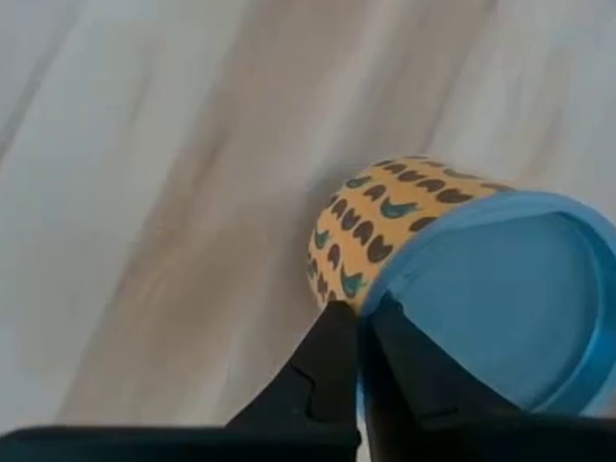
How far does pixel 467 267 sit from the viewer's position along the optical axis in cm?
12.1

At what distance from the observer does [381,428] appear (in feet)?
0.255

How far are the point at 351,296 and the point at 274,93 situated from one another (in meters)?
0.089

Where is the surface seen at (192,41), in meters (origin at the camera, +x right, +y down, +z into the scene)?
(-0.037, -0.060, 0.161)

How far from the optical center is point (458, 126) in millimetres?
193

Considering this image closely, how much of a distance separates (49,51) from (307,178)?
8.7cm

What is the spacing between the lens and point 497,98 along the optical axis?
0.650 ft

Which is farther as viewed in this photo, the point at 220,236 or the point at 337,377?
the point at 220,236

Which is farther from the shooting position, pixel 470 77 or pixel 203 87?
pixel 470 77

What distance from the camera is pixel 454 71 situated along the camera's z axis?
19.2 cm

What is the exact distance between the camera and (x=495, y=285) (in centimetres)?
12.3

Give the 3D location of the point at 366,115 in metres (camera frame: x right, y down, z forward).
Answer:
(0.021, -0.041, 0.181)

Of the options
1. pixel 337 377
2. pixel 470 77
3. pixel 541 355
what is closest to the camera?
pixel 337 377

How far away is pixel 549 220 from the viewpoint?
0.123 m

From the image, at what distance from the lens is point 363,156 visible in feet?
0.591

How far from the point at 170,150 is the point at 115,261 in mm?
38

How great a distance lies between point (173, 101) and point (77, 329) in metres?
0.075

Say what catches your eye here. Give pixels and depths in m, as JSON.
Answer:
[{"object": "orange patterned can", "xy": [420, 236], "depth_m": 0.105}]
